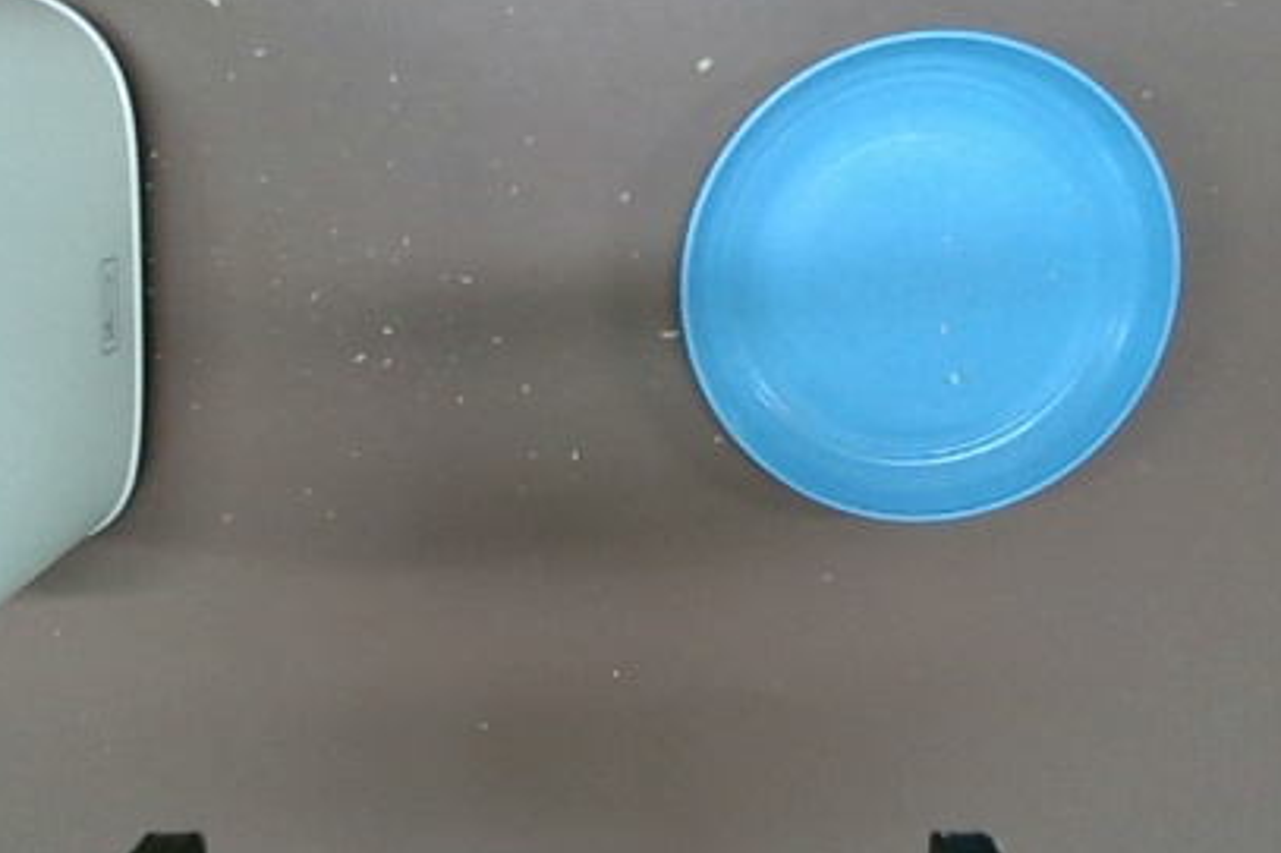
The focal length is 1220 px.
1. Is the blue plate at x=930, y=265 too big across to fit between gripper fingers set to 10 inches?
No.
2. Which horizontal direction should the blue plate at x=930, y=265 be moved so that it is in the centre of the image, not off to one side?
Left.
